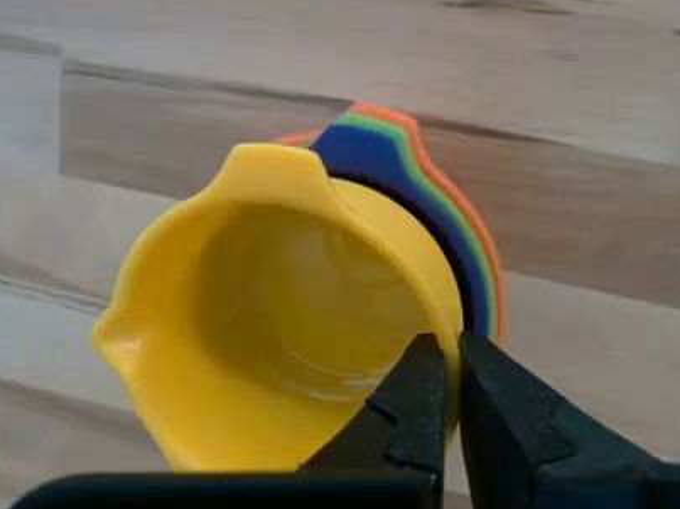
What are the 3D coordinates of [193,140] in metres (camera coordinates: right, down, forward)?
(-0.049, -0.039, 0.193)

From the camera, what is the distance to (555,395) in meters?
0.074

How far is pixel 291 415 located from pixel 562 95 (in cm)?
12.2

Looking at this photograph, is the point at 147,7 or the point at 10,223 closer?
the point at 147,7

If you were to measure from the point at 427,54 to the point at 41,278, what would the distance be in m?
0.165

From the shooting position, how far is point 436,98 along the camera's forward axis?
6.74 inches

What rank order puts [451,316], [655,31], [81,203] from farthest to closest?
[81,203] > [655,31] > [451,316]

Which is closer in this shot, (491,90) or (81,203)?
(491,90)

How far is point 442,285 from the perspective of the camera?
10.6cm

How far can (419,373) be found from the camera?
83 millimetres

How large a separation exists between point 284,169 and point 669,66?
0.129 meters

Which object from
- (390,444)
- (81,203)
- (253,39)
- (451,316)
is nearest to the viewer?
(390,444)

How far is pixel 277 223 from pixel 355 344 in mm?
35

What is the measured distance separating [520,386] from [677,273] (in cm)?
12.1

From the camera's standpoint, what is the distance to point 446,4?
0.539 feet

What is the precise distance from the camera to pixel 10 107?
0.206 metres

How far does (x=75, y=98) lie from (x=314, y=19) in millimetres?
89

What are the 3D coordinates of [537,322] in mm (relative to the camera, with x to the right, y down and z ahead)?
(67, 23, 180)

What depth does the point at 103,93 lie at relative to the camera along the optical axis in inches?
7.74

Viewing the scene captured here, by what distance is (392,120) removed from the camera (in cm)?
17.4

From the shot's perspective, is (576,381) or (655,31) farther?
(576,381)

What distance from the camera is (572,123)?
0.163 metres

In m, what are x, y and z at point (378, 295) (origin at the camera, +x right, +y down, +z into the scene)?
(0.009, 0.010, 0.129)
